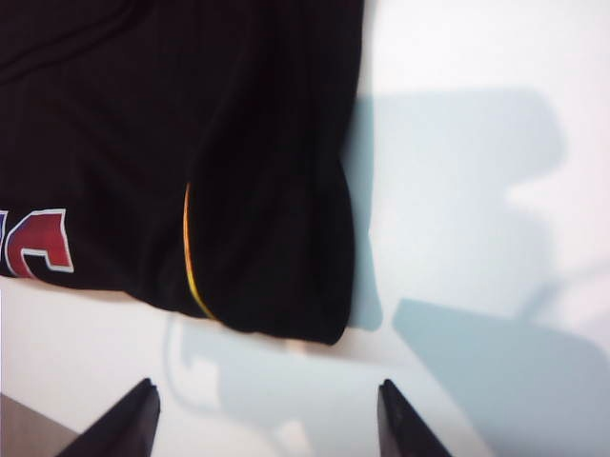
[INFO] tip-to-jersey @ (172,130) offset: left: 58 mm / up: 14 mm / forward: 132 mm
